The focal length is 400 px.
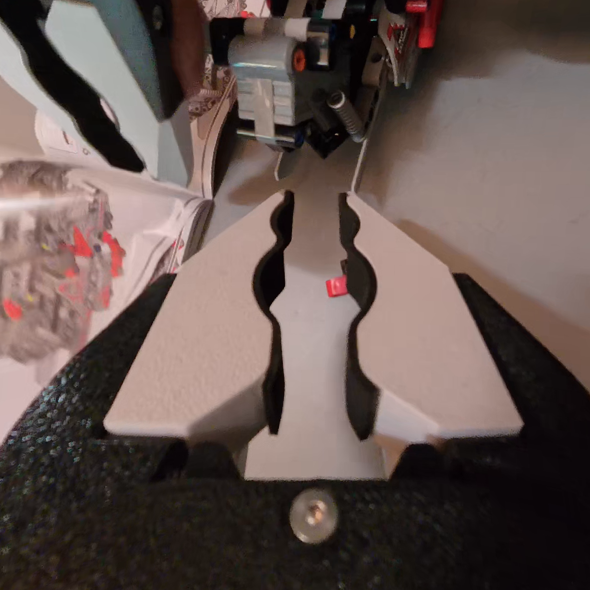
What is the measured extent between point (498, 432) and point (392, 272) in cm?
4.2

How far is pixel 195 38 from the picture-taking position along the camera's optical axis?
0.119 meters

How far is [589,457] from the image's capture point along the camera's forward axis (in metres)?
0.062

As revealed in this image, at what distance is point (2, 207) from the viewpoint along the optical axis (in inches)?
9.34

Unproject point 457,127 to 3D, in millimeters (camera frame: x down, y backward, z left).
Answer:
(-84, -184, -82)

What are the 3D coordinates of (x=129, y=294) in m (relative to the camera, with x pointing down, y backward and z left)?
(-0.003, -0.224, 0.088)

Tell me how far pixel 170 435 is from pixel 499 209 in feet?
0.557

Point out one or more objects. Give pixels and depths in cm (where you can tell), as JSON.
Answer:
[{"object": "booklet", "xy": [20, 252], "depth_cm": 23.8}, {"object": "small red pin", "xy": [336, 286]}]

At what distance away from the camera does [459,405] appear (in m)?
0.069

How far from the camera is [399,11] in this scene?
14.4 centimetres

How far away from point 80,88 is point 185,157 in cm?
4.7

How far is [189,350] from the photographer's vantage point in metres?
0.080

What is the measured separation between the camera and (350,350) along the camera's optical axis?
0.258 ft

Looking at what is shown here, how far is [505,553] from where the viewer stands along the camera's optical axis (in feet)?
0.165
